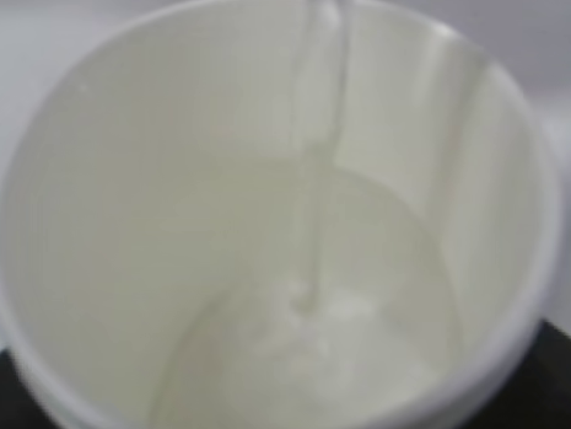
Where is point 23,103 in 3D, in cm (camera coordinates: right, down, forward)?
(-11.6, -4.9, 26.6)

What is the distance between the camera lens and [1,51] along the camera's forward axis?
29.3cm

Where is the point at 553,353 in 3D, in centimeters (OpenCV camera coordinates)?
(3.4, 1.8, 7.9)

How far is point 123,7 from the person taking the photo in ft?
1.03

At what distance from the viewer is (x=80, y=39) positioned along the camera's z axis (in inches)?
11.65

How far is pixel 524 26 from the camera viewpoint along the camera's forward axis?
0.941ft

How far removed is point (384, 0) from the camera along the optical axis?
309 mm

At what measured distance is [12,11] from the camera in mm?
316

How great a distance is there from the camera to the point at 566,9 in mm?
294

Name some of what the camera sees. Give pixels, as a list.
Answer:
- paper cup [278,245]

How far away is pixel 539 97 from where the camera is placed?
0.831 feet
